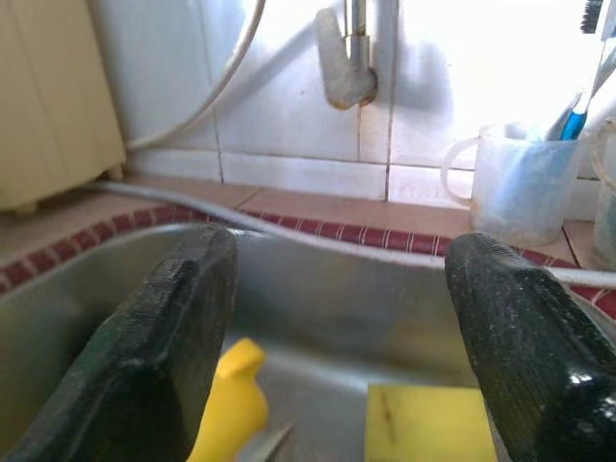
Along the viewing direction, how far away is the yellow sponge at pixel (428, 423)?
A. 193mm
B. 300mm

B

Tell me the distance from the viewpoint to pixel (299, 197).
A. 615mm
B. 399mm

B

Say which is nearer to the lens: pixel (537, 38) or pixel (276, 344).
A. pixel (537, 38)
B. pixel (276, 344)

A

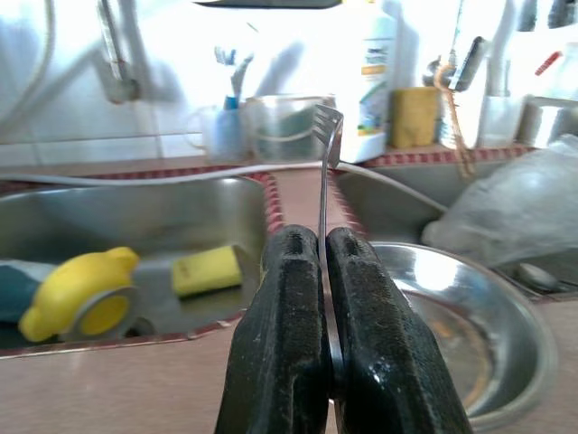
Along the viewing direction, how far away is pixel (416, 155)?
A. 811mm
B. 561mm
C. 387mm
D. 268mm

B

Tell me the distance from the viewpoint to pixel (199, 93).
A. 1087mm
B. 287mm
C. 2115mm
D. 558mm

D

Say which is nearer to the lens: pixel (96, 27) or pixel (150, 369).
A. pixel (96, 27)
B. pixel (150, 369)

B

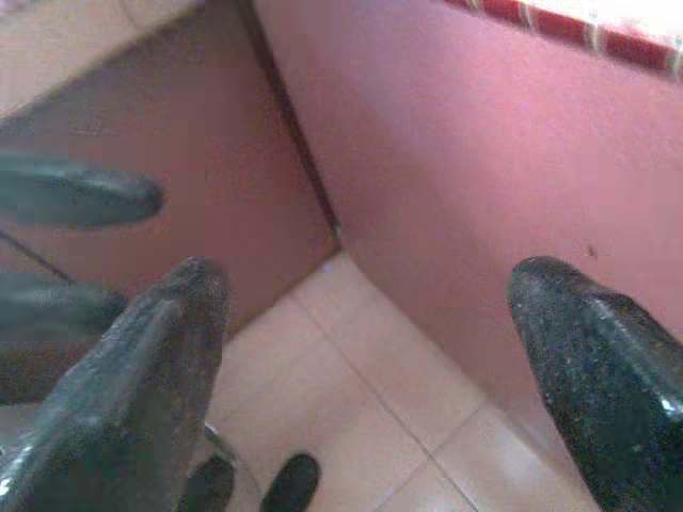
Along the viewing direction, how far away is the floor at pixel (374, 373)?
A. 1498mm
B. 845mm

B

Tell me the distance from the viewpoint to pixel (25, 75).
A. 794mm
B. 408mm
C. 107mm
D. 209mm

B

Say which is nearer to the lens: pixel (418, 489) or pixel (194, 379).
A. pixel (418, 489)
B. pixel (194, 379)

B

